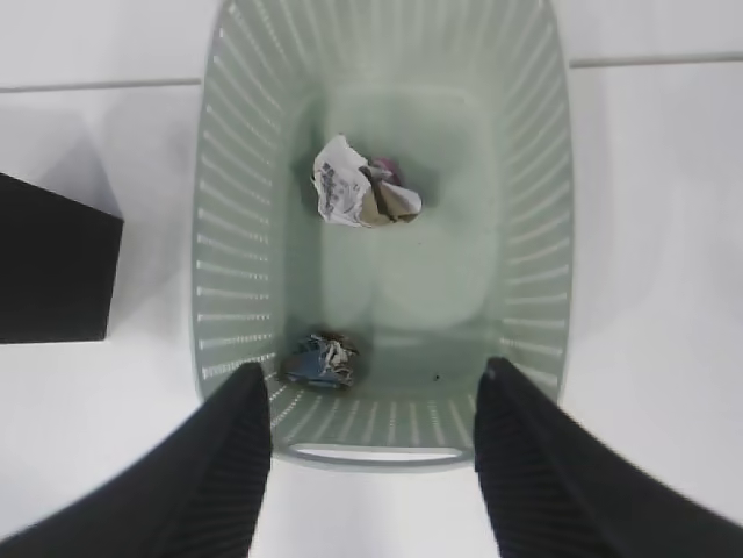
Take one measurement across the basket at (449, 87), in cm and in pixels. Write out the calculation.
Actual size ≈ 15.9 cm
Edges: (193, 235), (571, 235)
Size in pixels = 571 − 193 = 378 px
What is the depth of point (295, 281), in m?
0.32
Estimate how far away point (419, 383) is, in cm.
31.2
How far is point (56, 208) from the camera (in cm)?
27.3
